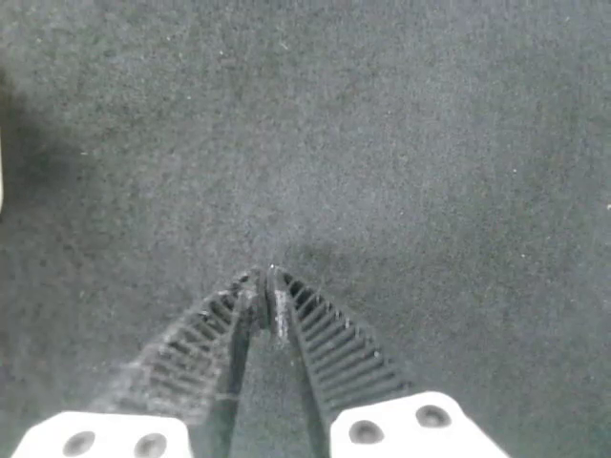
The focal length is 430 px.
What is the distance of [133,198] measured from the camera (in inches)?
5.41

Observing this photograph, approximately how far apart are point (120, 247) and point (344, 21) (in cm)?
10.2

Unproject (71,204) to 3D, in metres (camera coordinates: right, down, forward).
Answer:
(-0.071, -0.006, 0.136)

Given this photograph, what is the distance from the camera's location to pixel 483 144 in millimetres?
145

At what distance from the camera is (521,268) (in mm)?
146

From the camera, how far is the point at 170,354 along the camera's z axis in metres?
0.094

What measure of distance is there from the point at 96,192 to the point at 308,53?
8.1 centimetres

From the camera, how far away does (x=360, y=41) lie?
0.143 meters

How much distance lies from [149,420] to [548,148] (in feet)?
0.472

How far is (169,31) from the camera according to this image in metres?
0.139

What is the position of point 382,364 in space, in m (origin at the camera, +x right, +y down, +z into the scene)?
(0.018, 0.031, 0.094)

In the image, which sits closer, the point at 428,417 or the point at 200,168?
the point at 428,417

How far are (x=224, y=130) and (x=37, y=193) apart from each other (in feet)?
0.200

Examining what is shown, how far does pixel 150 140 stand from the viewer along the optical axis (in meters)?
0.138

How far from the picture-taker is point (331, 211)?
14.1cm

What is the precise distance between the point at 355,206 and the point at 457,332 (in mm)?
54

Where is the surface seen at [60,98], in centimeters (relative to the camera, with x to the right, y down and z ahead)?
(-7.5, -3.9, 13.6)

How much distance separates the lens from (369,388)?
0.287 ft

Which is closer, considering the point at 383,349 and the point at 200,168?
the point at 383,349
